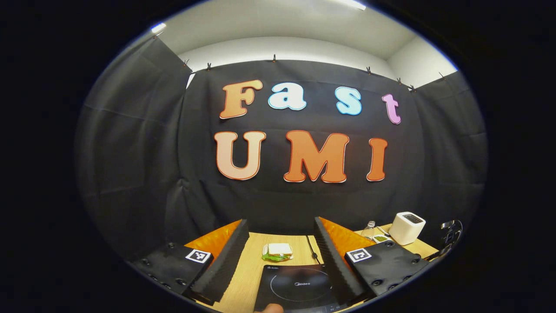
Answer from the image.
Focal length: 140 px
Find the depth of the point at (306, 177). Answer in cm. 75.5
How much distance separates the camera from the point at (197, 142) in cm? 82.6
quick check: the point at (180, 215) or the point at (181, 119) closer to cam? point at (180, 215)
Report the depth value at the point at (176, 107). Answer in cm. 72.2
